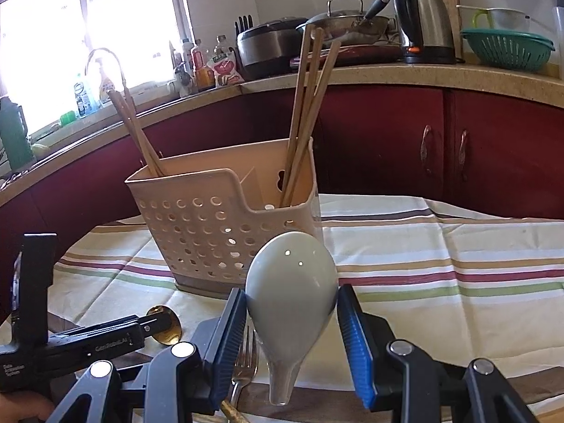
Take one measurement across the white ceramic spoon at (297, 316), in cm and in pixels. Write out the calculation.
True size: about 3.4 cm
Endpoints: (253, 323), (331, 312)
Apparent size = sqrt((331 - 253)^2 + (323 - 312)^2) = 79 px
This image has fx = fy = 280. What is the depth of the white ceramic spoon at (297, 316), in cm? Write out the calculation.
Depth = focal length * true size / apparent size = 280 * 3.4 / 79 = 12.1 cm
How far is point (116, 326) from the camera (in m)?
0.173
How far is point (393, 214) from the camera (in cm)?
39.7
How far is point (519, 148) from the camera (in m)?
0.379
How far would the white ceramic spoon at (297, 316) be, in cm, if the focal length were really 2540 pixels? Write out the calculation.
Depth = focal length * true size / apparent size = 2540 * 3.4 / 79 = 109.3 cm
